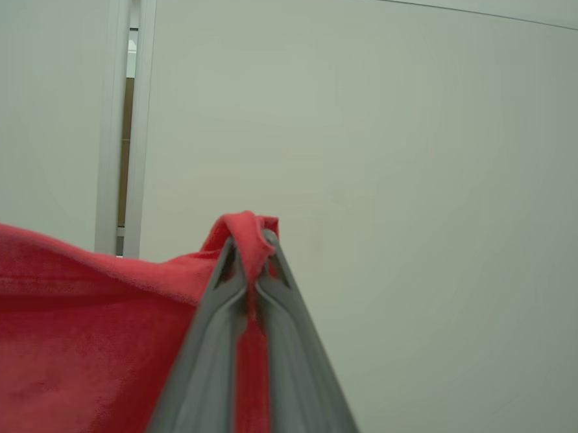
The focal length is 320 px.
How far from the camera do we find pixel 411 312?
67.0 cm

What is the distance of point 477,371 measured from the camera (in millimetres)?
695

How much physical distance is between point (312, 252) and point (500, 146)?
0.442m

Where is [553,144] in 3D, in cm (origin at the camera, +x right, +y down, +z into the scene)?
(54.3, -15.0, 72.9)

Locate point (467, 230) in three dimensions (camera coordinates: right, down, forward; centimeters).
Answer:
(35.1, 2.8, 69.2)

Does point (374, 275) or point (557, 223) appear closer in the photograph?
point (374, 275)

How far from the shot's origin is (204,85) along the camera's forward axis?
591 mm

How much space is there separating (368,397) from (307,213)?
380 mm

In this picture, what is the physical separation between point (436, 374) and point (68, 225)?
30.33 inches

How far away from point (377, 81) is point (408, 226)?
0.953 ft

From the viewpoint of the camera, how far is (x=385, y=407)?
2.160ft

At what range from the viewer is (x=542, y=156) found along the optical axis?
724 mm

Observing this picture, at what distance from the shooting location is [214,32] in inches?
23.36

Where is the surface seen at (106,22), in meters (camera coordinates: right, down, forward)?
(-0.341, -0.368, 0.548)

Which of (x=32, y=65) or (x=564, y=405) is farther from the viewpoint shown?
(x=564, y=405)

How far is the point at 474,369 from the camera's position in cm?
69.4

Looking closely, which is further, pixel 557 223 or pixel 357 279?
pixel 557 223

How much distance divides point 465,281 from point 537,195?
0.776 feet

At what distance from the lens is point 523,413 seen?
71.6cm

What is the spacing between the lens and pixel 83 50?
1.773ft

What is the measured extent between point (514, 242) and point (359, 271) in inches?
13.04
